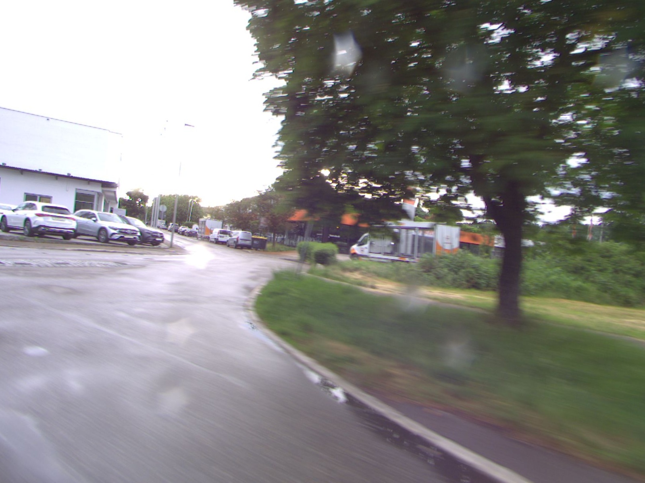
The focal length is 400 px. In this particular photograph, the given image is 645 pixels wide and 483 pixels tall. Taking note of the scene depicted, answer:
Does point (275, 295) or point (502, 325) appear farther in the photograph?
point (275, 295)

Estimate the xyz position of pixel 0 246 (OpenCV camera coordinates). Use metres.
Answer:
(-12.90, 0.18, 15.87)

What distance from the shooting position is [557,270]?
2409cm

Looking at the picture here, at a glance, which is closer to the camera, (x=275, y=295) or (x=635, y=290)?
(x=275, y=295)

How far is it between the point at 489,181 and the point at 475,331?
13.8 feet

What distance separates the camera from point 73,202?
44515 mm

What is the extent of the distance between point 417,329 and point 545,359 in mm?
2178

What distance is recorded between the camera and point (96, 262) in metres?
13.8

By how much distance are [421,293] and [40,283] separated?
11.9 metres

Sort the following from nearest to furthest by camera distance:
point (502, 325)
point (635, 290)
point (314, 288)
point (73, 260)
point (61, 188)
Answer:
point (502, 325) < point (314, 288) < point (73, 260) < point (635, 290) < point (61, 188)

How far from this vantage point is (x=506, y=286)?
27.1 feet

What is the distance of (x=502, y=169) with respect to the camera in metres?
4.25

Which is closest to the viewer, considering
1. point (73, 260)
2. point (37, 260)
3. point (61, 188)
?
point (37, 260)

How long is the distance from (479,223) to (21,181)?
49.1m

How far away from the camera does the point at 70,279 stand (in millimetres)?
9587

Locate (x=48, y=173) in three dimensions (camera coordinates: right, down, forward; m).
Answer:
(-29.66, -7.11, 43.23)

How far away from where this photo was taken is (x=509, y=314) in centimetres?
819

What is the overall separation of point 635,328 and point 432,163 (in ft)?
44.2

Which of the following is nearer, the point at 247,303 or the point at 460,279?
the point at 247,303

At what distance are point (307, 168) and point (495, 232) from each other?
4.94 metres

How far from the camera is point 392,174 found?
513 cm

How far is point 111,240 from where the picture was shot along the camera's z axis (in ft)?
67.6

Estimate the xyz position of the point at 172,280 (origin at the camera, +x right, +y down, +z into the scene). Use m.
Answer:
(-4.31, 1.09, 11.42)
